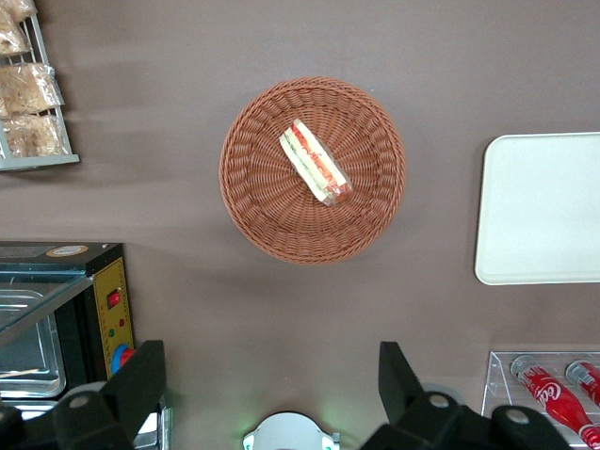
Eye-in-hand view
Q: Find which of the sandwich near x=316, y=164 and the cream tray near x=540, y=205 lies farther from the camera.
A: cream tray
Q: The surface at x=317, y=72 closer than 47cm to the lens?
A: No.
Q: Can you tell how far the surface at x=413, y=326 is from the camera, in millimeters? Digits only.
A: 690
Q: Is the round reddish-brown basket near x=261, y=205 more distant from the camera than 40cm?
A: Yes.
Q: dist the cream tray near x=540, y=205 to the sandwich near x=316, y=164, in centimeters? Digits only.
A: 41.0
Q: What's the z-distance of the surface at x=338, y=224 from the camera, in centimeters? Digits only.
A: 63.2
